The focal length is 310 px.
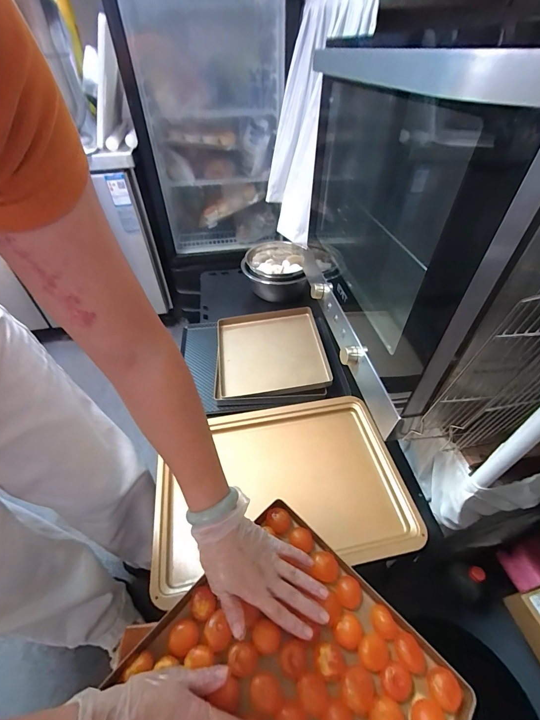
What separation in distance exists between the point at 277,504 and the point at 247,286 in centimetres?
101.9

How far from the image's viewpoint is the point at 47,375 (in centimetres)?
48.0

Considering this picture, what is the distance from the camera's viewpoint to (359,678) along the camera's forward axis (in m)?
0.339

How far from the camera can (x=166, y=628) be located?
37.0 centimetres

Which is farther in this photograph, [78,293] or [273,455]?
[273,455]

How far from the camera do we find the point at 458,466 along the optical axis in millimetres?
538

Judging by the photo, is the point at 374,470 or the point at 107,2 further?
the point at 107,2

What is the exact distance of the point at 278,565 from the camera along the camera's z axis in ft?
1.255

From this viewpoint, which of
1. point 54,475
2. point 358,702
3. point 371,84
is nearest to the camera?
point 358,702

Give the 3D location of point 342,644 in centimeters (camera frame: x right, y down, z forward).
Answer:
(8.2, 32.1, 36.1)

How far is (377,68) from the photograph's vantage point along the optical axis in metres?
0.373

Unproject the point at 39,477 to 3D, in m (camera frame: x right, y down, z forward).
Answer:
(-0.358, 0.182, 0.494)

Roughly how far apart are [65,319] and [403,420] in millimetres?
475

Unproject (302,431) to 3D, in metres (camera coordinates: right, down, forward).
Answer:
(0.076, 0.167, 0.742)

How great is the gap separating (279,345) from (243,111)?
1.126 metres

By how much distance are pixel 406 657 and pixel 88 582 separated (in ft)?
2.072

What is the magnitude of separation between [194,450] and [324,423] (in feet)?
1.525

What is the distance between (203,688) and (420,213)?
1584 mm

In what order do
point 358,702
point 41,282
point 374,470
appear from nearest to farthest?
1. point 41,282
2. point 358,702
3. point 374,470

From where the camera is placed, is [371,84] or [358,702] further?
[371,84]

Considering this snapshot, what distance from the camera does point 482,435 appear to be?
1.676 feet

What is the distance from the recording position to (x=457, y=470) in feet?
1.766

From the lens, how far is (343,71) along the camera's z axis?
0.465 m
